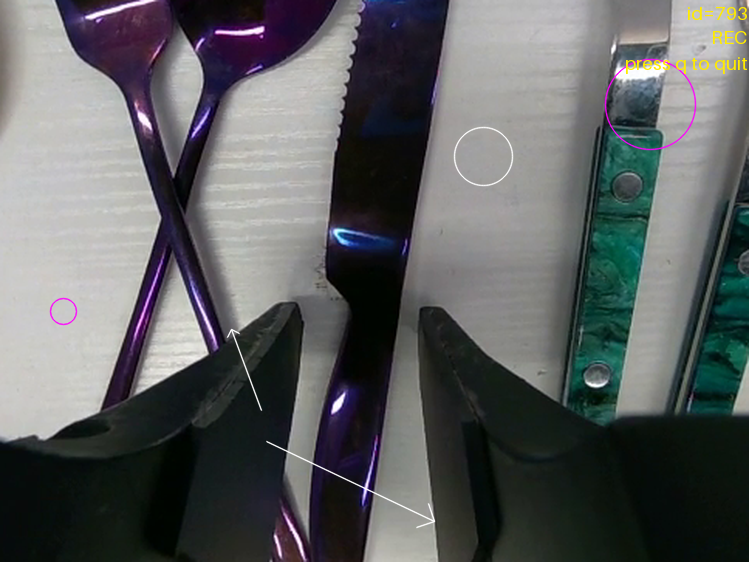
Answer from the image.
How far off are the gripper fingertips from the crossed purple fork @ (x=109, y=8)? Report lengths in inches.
Around 3.4 inches, I'd say.
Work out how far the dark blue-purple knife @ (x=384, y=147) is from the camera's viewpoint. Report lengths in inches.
That's 5.3 inches.
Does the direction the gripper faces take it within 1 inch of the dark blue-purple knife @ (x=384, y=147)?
No.
